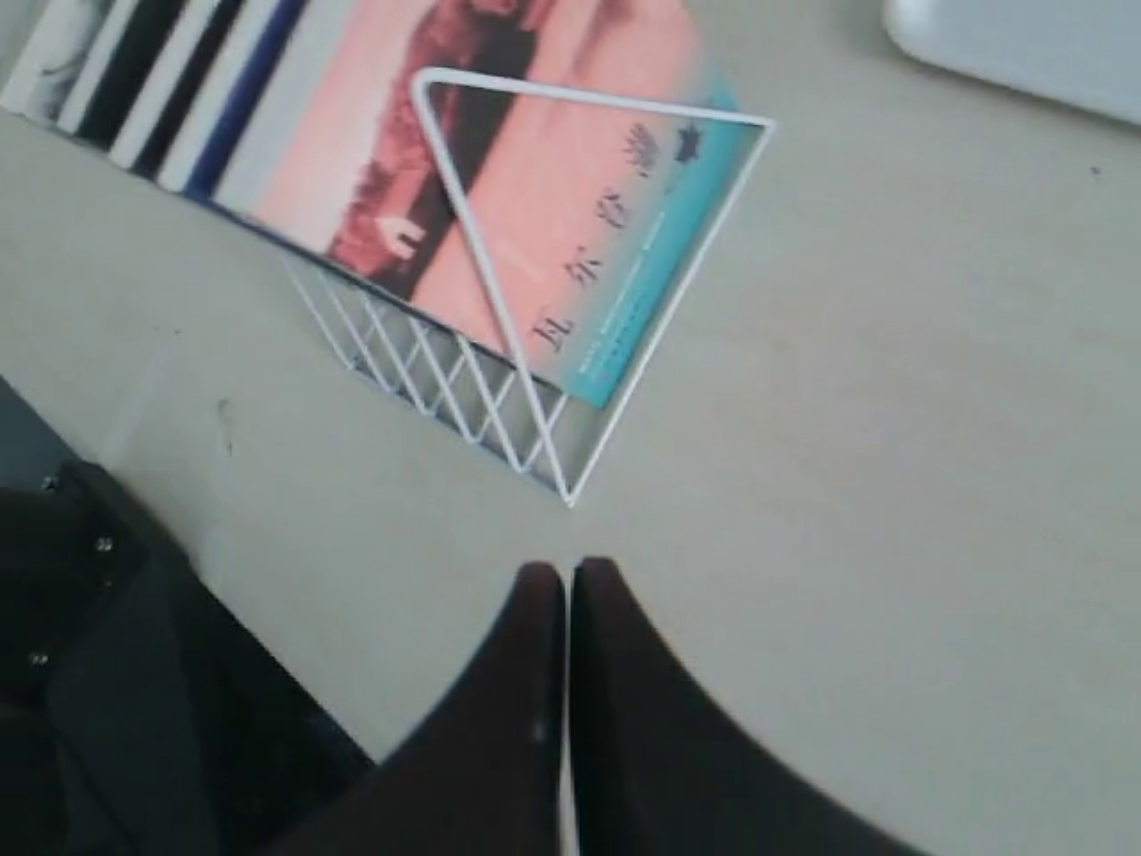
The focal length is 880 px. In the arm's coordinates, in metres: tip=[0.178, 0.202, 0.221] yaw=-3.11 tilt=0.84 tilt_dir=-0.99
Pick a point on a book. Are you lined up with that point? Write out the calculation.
Book: pixel (592, 197)
Spot straight below the gripper: (878, 673)
Offset right in the picture ≈ -0.066 m
Offset up in the picture ≈ 0.160 m
Picture right, in the arm's axes = (cos(yaw), sin(yaw)) = (cos(-3.11), sin(-3.11)) = (-1.000, -0.032)
Picture up, in the arm's axes = (-sin(yaw), cos(yaw)) = (0.032, -1.000)
Move = offset right × picture right + offset up × picture up = -0.066 × (-1.000, -0.032) + 0.160 × (0.032, -1.000) = (0.071, -0.158) m
New position = tip + move = (0.178, 0.202) + (0.071, -0.158) = (0.249, 0.044) m
Length of the move = √(0.071² + (-0.158)²) = 0.173 m
Lined up (within 0.02 m)? 0.173 ≥ 0.02, so no
